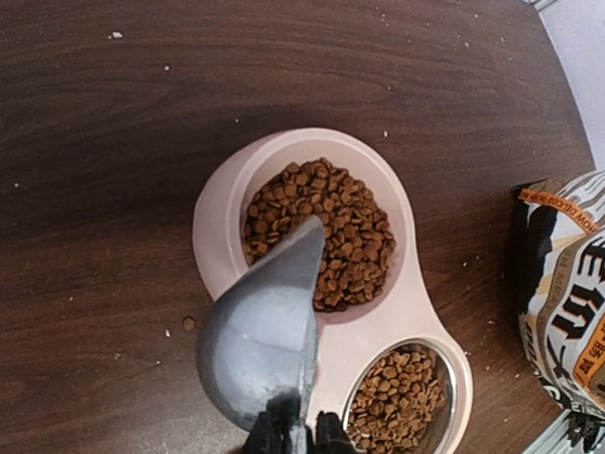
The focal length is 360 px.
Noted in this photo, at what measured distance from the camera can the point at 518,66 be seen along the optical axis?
46.4 centimetres

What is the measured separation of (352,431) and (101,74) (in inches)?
13.25

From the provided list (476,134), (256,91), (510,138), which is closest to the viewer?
(256,91)

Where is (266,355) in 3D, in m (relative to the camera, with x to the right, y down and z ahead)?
(-0.010, 0.034, 0.093)

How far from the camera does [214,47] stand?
0.28 metres

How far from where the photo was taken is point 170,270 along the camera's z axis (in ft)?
0.78

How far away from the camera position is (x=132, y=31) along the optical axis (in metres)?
0.25

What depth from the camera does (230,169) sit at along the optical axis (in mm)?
229

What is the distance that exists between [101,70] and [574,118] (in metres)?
0.72

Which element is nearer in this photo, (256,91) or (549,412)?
(256,91)

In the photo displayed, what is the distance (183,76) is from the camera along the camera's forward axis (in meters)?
0.26

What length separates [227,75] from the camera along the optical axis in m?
0.28

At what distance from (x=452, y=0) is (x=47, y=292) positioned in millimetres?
580

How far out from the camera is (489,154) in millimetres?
388

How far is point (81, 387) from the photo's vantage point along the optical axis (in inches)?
7.88

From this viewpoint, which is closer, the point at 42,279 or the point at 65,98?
the point at 42,279

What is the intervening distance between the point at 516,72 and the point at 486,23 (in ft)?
0.29

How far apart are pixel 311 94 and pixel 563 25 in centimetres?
66.3

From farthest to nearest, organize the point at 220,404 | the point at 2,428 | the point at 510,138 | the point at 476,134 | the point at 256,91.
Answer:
the point at 510,138
the point at 476,134
the point at 256,91
the point at 2,428
the point at 220,404

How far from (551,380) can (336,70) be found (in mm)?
341

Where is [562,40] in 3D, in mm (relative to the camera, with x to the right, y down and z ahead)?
(538, -390, 559)

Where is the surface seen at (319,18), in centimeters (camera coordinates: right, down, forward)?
(1.7, -20.6, 32.2)

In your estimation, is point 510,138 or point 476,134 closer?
point 476,134
